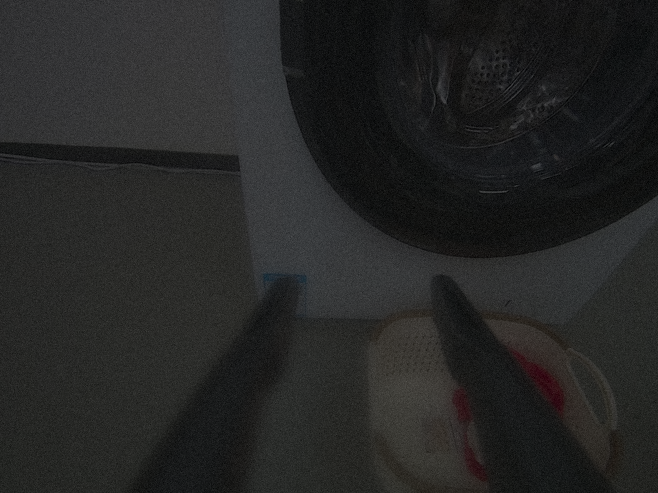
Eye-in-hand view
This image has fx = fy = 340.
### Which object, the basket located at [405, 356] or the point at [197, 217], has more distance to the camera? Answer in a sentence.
The more distant is the point at [197, 217].

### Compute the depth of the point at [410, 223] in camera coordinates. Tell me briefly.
Roughly 16.4 in.

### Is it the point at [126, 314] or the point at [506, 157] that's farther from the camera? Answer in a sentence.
The point at [126, 314] is more distant.

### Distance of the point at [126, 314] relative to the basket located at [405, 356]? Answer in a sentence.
The distance is about 19.4 in.

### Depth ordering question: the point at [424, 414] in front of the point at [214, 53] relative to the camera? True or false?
true

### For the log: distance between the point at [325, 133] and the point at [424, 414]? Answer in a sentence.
It comes to 17.1 in.

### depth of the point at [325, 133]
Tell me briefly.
13.8 in, roughly.

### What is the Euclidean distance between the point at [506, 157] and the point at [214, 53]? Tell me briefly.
29.3 in or so.

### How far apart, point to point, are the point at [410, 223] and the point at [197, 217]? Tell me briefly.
About 23.6 in.

